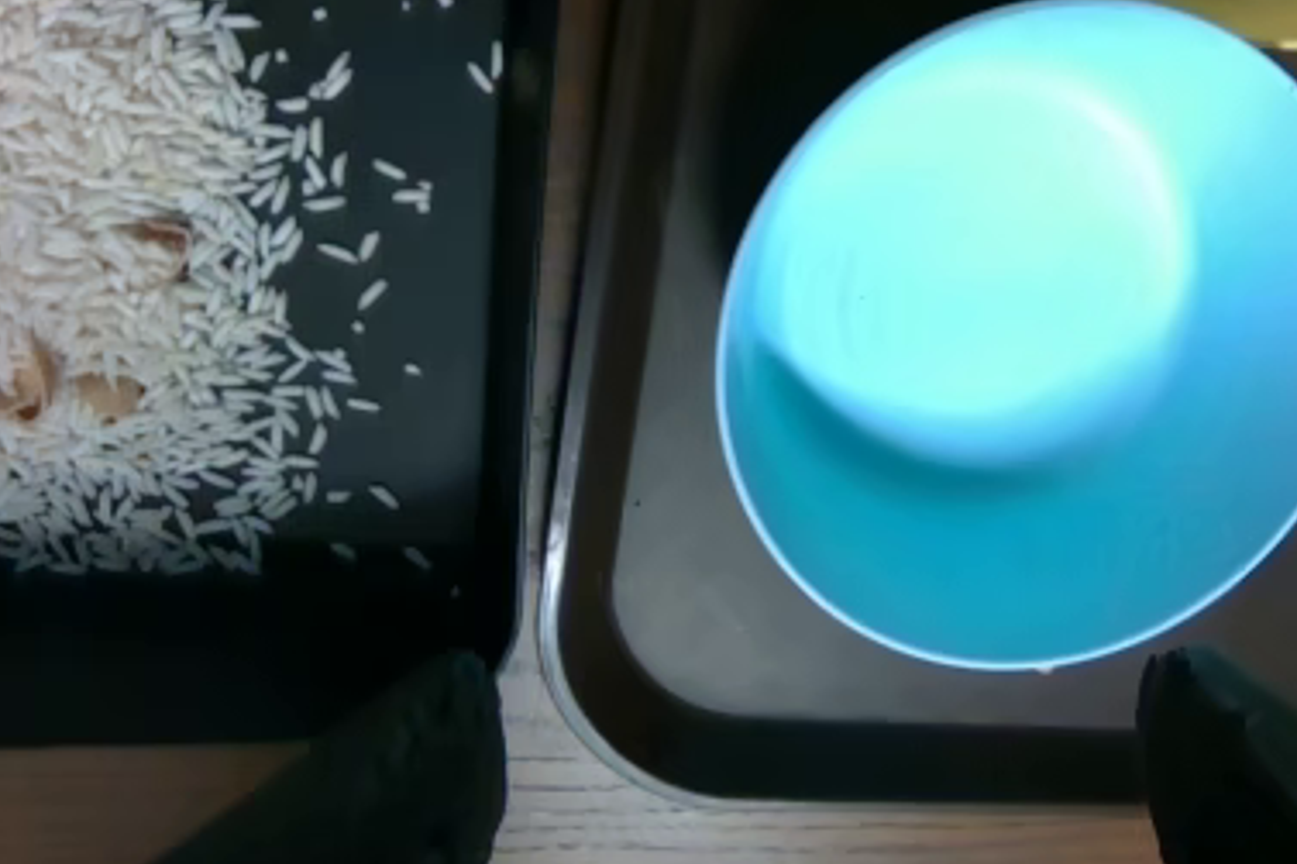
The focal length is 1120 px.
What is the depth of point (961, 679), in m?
0.263
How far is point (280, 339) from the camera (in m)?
0.210
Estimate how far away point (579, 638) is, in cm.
23.5
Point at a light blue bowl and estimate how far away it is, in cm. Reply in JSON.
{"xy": [1054, 304], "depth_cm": 23.7}
